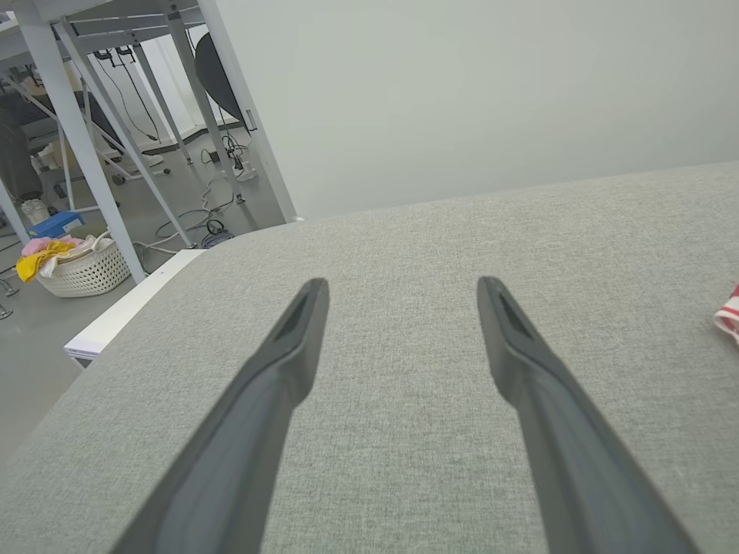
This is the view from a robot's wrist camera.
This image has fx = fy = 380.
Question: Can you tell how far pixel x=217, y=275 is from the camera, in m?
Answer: Approximately 0.410 m.

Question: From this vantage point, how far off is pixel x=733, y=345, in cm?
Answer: Approximately 18.9 cm.

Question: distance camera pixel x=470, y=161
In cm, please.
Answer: Approximately 63.6 cm.

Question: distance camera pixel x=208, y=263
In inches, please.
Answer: Approximately 17.8 in.

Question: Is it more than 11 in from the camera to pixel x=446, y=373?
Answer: Nope.

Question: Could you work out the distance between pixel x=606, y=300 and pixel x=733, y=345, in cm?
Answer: Approximately 6.8 cm.

